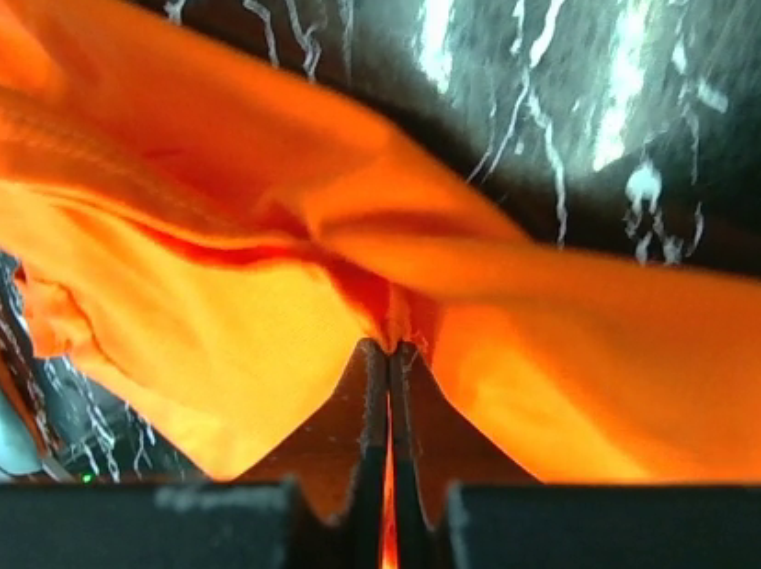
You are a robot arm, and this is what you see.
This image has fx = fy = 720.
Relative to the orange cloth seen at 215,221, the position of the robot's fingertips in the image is lower.
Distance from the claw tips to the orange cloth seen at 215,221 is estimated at 57 mm.
